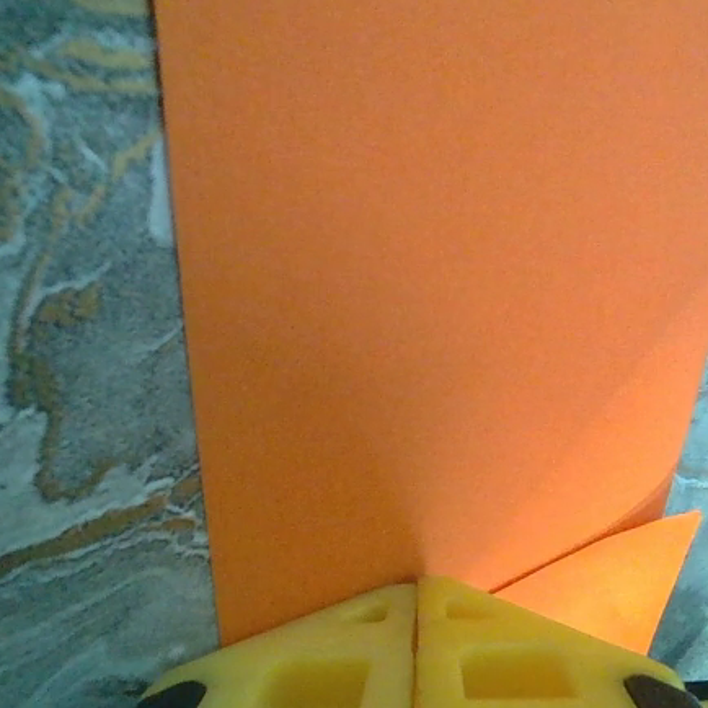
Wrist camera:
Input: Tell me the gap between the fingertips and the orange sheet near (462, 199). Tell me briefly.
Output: My estimate: 59 millimetres.
